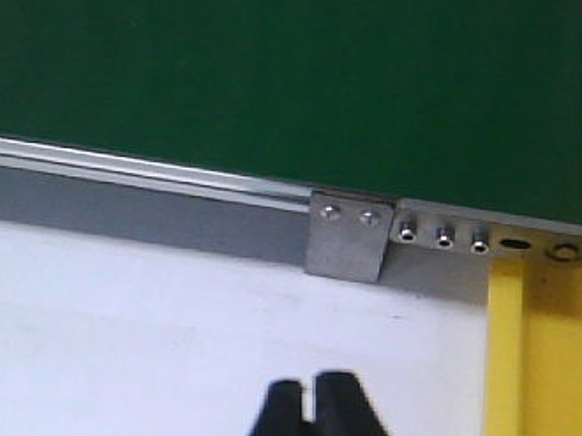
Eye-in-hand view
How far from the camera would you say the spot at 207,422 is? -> 363 mm
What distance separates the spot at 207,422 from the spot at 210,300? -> 55 mm
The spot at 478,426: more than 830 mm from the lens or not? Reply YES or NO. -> NO
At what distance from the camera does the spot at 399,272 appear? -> 399 mm
